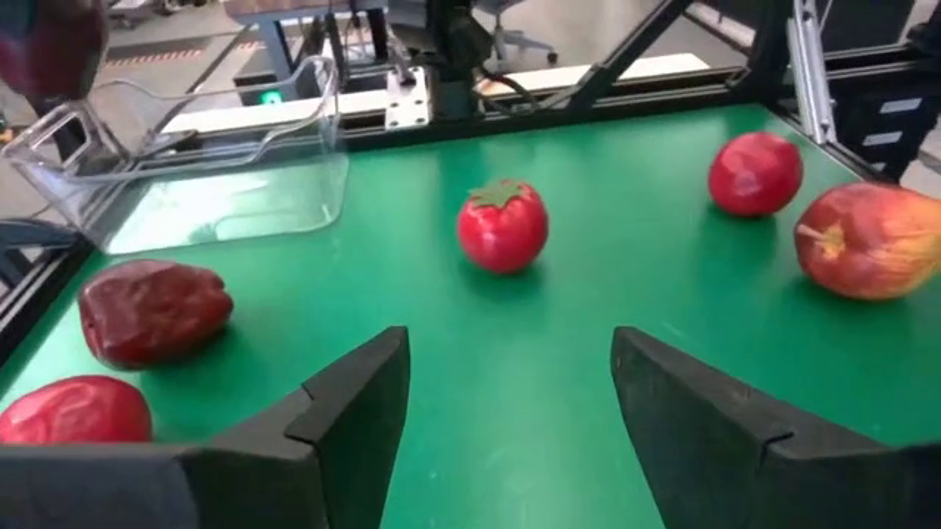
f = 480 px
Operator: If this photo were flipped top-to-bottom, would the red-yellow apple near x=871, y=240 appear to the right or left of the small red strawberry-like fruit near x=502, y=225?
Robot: right
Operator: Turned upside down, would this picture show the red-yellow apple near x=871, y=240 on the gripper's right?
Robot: no
